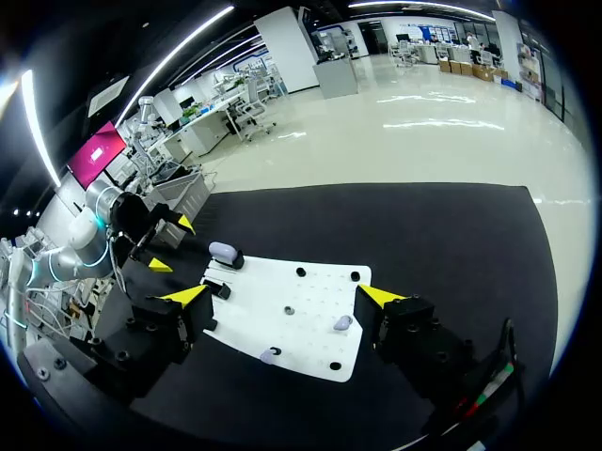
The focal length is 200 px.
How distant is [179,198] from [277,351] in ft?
1.435

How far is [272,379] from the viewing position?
0.196 meters

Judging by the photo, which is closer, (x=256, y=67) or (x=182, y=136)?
(x=182, y=136)

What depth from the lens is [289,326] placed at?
240mm

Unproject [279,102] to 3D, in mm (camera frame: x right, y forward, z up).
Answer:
(-235, 4123, 2755)

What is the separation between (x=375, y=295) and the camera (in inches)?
3.35

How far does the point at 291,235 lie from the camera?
1.161 feet

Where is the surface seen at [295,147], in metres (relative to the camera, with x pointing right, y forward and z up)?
(0.071, 2.264, 0.851)

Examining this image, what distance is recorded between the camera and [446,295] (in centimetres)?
18.4

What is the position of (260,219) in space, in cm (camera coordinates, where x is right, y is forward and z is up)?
(-6.2, 41.5, 0.0)

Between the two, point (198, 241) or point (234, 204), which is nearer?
point (198, 241)

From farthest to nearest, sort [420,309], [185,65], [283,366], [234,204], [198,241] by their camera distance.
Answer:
1. [185,65]
2. [234,204]
3. [198,241]
4. [283,366]
5. [420,309]

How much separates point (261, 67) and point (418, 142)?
4804 mm

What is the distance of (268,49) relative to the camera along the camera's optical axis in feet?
11.228

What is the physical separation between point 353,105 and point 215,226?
306.2 cm

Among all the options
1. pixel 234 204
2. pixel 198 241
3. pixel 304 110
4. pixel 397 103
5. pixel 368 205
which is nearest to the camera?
pixel 368 205

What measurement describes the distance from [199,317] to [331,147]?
214.3cm

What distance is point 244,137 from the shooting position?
3236 mm

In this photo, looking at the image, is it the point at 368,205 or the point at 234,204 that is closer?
the point at 368,205

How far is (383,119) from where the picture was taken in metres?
2.050

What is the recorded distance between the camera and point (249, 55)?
13.634ft

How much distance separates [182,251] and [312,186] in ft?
1.152

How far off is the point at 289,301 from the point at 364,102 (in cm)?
327.1
